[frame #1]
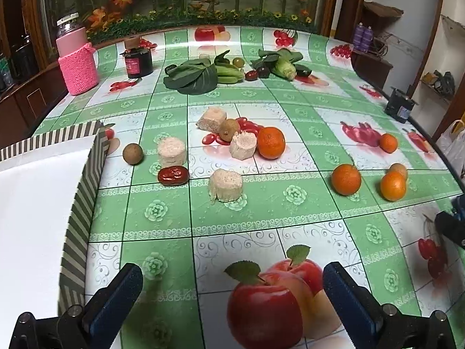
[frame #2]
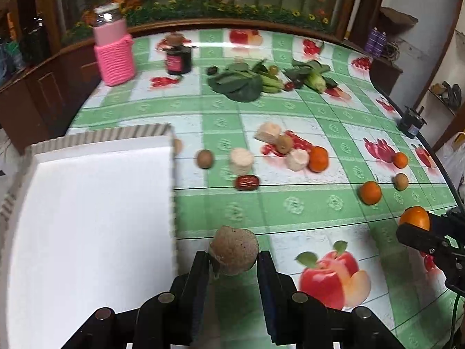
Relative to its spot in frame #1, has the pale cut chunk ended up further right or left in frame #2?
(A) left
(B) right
B
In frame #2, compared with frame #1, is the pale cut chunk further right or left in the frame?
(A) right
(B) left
A
